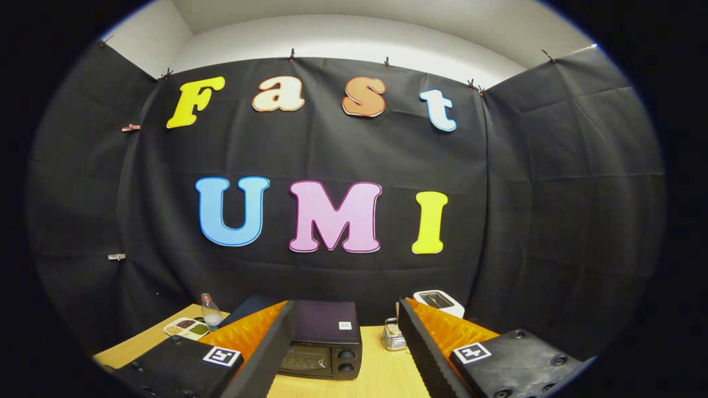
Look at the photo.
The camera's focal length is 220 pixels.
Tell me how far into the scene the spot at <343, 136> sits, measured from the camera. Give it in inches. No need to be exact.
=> Depth: 36 inches.
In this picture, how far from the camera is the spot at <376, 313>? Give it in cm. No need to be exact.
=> About 84 centimeters.
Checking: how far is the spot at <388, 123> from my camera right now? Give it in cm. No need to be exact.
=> The spot at <388, 123> sits about 97 centimeters away.
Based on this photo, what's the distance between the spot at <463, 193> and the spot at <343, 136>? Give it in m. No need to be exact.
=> About 0.65 meters apart.
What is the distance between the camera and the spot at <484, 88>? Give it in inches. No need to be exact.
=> 46 inches.
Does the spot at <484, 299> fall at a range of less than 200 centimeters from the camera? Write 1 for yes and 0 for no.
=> 1
